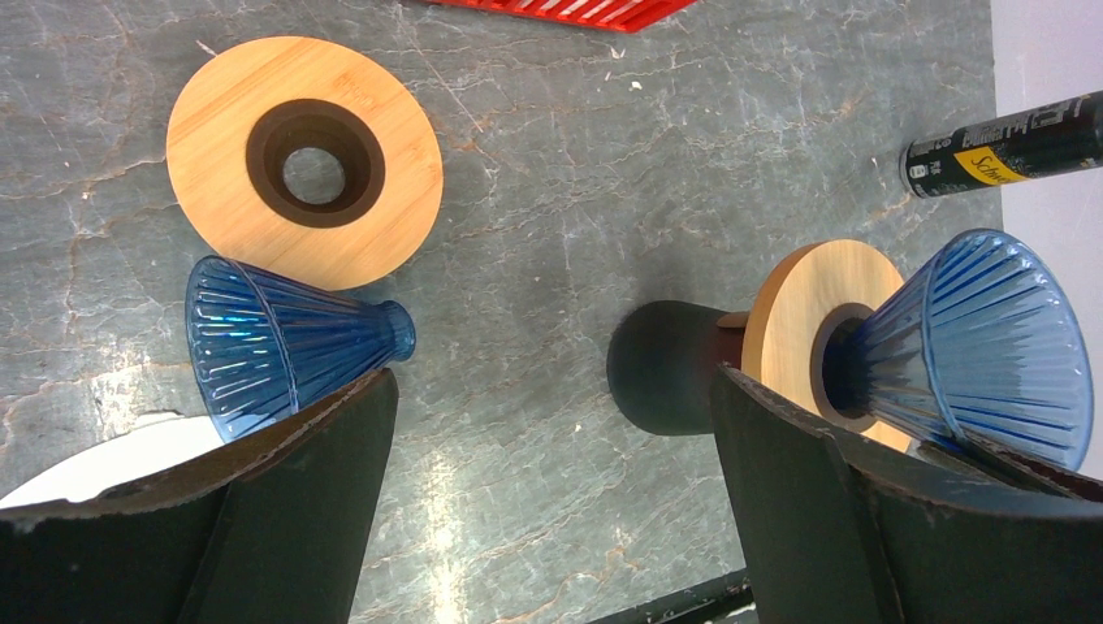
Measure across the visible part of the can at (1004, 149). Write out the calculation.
Real size ~ 5.5 cm
Endpoints: (999, 117), (1011, 182)
Size in the image = sqrt((1011 - 999)**2 + (182 - 117)**2) = 66 px
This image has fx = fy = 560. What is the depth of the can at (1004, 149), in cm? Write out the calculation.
Distance = focal length * real size / size in the image = 560 * 5.5 / 66 = 46.7 cm
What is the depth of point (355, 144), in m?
0.275
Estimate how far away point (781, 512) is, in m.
0.104
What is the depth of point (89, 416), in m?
0.240
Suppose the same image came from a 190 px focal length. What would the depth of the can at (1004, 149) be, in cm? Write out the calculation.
Distance = focal length * real size / size in the image = 190 * 5.5 / 66 = 15.8 cm
